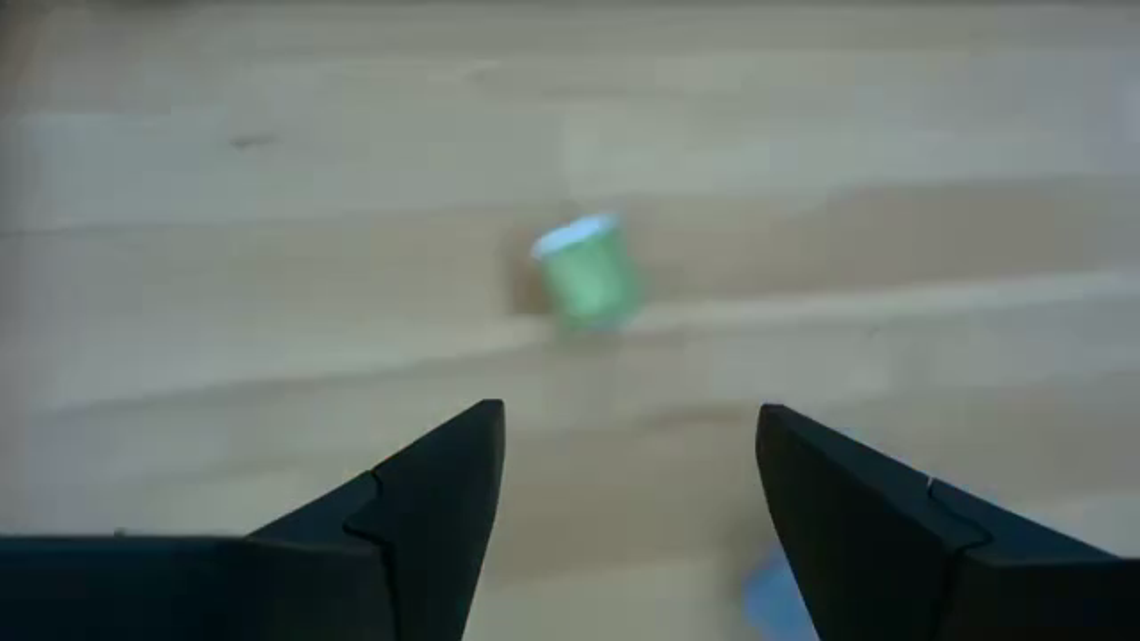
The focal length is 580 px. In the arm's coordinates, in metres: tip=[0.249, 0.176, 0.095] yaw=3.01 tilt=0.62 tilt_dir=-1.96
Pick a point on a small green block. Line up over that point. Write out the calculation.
Small green block: at (585, 278)
Spot straight below the gripper: (551, 449)
Gap right in the picture ~ 0.007 m
Gap up in the picture ~ 0.056 m
Picture right, in the arm's axes = (cos(yaw), sin(yaw)) = (cos(3.01), sin(3.01)) = (-0.991, 0.131)
Picture up, in the arm's axes = (-sin(yaw), cos(yaw)) = (-0.131, -0.991)
Move = gap right * picture right + gap up * picture up = 0.007 * (-0.991, 0.131) + 0.056 * (-0.131, -0.991) = (-0.014, -0.055) m
New position = tip + move = (0.249, 0.176) + (-0.014, -0.055) = (0.235, 0.121) m
Length of the move = sqrt((-0.014)**2 + (-0.055)**2) = 0.057 m
Already lined up (within 0.02 m)? 0.057 >= 0.02, so no
